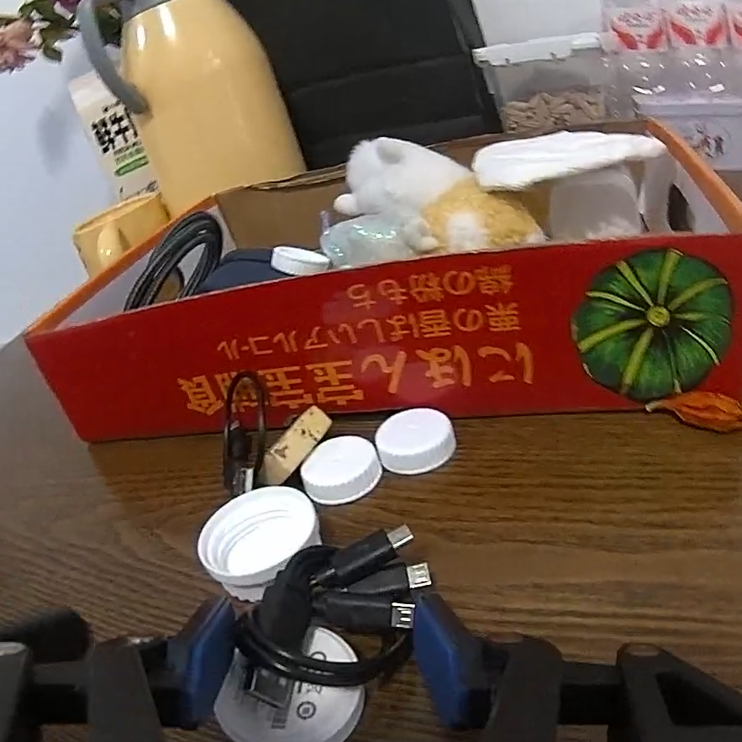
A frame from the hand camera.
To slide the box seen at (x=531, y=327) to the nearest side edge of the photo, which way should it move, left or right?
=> right
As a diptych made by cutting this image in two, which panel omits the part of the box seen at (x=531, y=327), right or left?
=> left
